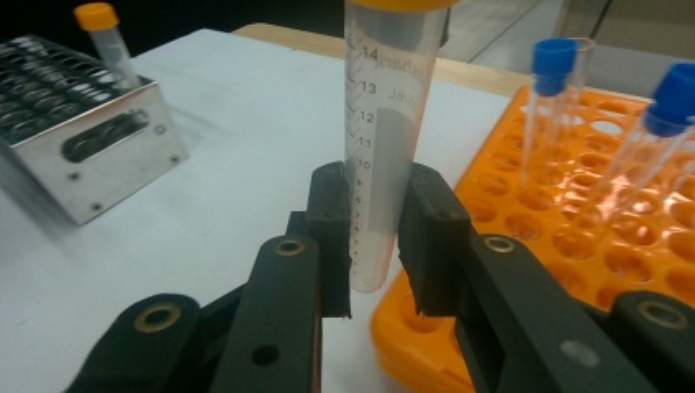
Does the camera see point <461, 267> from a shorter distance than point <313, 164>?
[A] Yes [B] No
A
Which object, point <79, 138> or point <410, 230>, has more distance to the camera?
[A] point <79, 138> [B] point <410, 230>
A
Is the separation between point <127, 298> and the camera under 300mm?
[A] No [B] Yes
B
